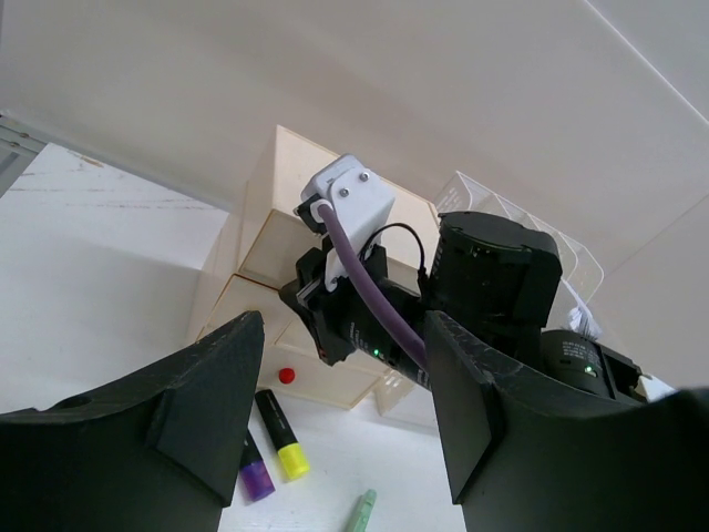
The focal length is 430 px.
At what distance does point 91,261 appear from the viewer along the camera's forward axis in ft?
1.68

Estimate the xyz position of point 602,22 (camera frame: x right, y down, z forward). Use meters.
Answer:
(0.361, -0.369, 0.633)

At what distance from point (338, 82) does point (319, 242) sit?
36.0cm

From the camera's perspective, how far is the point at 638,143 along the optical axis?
0.78 metres

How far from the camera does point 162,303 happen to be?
0.53 m

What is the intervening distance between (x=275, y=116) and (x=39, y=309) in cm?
40.7

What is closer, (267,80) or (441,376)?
(441,376)

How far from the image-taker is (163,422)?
0.245ft

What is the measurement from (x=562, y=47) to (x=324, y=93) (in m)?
0.37

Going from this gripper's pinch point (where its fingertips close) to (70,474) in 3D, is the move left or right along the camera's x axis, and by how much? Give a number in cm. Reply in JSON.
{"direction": "left", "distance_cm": 3.1}

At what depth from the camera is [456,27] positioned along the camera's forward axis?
0.61 meters

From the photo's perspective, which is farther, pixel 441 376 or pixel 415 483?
pixel 415 483

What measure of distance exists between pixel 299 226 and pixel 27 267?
0.32 meters

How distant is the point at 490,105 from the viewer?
69.5cm

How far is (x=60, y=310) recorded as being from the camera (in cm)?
44.9

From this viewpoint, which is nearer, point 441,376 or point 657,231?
point 441,376

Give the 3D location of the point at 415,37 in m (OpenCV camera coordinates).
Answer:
(0.083, -0.335, 0.613)

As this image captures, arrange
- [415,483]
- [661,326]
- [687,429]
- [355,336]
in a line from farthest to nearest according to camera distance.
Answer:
[661,326], [415,483], [355,336], [687,429]

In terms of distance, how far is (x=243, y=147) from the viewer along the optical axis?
2.253 feet

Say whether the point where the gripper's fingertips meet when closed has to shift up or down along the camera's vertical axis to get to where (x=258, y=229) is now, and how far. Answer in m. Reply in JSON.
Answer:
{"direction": "up", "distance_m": 0.053}

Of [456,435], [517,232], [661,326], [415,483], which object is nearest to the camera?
[456,435]

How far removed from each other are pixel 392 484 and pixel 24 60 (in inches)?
28.66

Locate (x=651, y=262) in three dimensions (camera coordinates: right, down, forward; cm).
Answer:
(63.4, -2.2, 92.5)

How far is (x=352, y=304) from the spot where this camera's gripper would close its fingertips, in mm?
154

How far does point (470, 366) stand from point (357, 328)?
0.21 metres

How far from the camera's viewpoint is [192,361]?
0.10 metres

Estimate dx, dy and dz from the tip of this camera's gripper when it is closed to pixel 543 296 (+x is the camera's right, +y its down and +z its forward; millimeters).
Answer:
(111, -3, 94)
